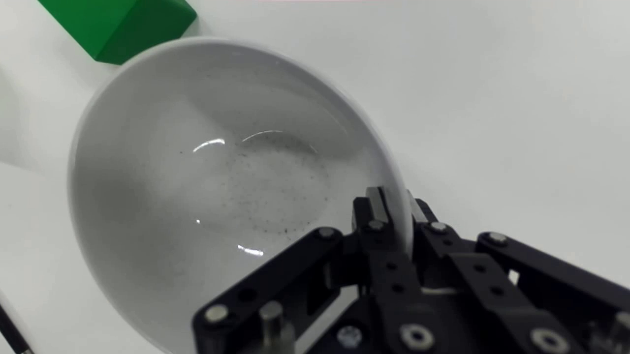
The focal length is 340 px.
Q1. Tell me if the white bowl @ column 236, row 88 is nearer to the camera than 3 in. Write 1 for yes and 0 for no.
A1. 0

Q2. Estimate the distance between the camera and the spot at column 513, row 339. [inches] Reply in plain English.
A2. Approximately 2.8 in.

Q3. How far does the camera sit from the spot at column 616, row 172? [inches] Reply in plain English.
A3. Maybe 7.8 in.

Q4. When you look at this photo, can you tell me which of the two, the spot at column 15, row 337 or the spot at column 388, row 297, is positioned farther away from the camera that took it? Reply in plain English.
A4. The spot at column 15, row 337 is farther.

